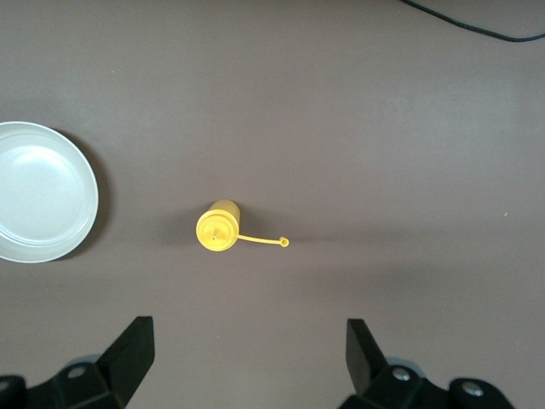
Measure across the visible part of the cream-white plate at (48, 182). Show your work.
Actual span ≈ 18.7 cm
Opposite edges: (49, 129), (49, 260)
Span in the image = 260 − 129 = 131 px
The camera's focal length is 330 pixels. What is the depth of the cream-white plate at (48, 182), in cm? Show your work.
Distance from the camera = focal length × actual span / span in the image = 330 × 18.7 / 131 = 47.1 cm
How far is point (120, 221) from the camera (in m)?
0.49
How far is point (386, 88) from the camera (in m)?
0.50
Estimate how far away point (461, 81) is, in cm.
50.2
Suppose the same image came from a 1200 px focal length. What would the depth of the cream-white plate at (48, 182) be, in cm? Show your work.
Distance from the camera = focal length × actual span / span in the image = 1200 × 18.7 / 131 = 171.3 cm
